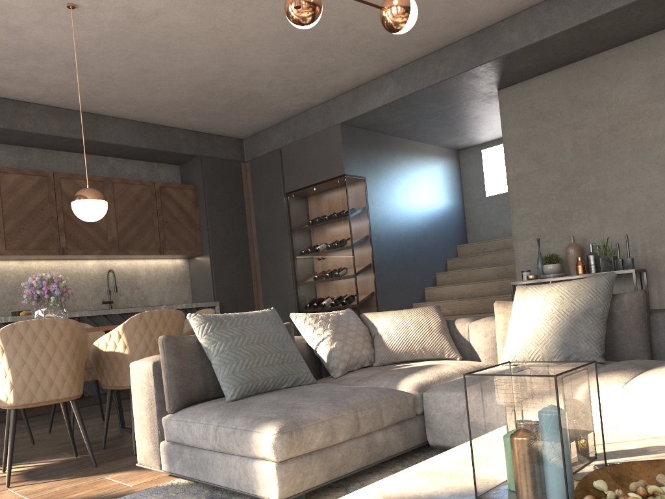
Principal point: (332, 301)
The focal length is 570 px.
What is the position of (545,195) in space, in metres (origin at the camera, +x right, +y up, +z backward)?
(2.04, 1.02, -5.50)

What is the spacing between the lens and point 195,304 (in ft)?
21.9

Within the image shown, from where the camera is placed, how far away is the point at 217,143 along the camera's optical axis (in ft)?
23.7

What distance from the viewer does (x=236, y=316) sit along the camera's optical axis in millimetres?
2814

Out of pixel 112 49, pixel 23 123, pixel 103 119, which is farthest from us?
pixel 103 119

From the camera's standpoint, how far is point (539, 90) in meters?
5.48

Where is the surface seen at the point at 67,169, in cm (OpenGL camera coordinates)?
(-294, 147, -635)

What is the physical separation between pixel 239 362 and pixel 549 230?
3939 mm

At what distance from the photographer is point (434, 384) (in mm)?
2765

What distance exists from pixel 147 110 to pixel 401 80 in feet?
8.95

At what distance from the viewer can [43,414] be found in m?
5.46

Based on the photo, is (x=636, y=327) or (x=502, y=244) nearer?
(x=636, y=327)

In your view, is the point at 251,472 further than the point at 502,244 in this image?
No

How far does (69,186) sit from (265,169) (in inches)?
90.6

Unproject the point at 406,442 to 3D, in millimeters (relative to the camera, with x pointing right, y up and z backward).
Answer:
(333, -626, -2566)

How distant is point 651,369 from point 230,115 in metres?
5.50

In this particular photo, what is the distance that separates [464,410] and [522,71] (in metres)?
4.06

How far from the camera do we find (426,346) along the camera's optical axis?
332 centimetres

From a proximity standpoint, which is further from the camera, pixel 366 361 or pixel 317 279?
pixel 317 279

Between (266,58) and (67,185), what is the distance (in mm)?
2515

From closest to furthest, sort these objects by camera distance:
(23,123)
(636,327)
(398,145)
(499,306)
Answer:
(636,327) < (499,306) < (23,123) < (398,145)

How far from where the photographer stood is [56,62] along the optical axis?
192 inches

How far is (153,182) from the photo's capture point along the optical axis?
22.0 ft
